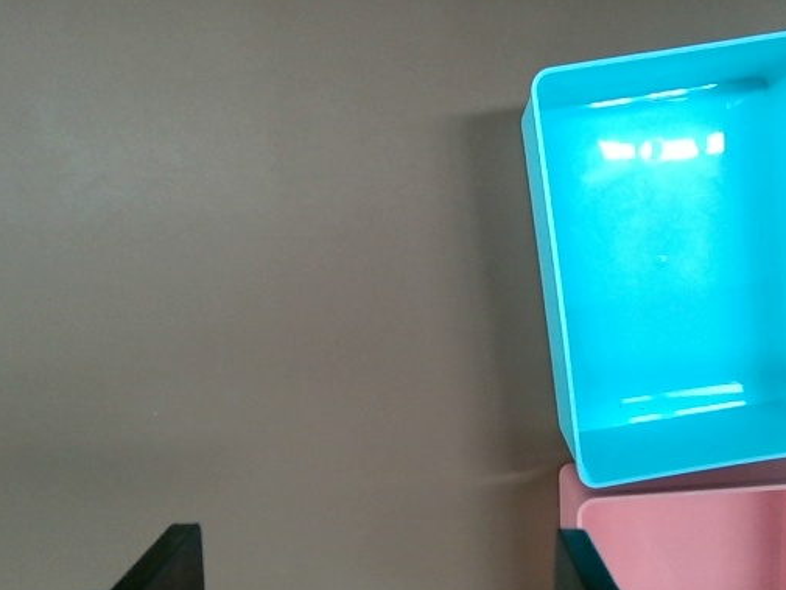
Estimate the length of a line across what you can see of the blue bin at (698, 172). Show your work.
Physical size ~ 31.6 cm
Edge pixels: (687, 47), (739, 463)
Size in the image = sqrt((739 - 687)**2 + (463 - 47)**2) = 419 px
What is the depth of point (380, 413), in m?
0.56
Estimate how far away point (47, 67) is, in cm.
51.6
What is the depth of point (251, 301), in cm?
54.4
